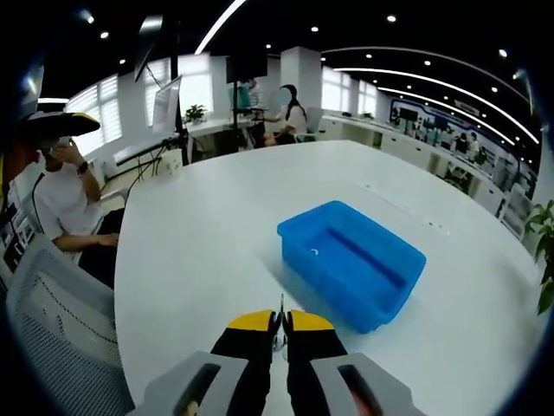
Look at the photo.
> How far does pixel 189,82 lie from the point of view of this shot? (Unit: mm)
The z-distance from the camera to pixel 189,82 is 2799 mm.
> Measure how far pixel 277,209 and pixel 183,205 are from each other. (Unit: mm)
As the crow flies, pixel 277,209 to pixel 183,205 is 203 mm.
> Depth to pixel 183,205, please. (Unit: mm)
Pixel 183,205 is at a depth of 358 mm.
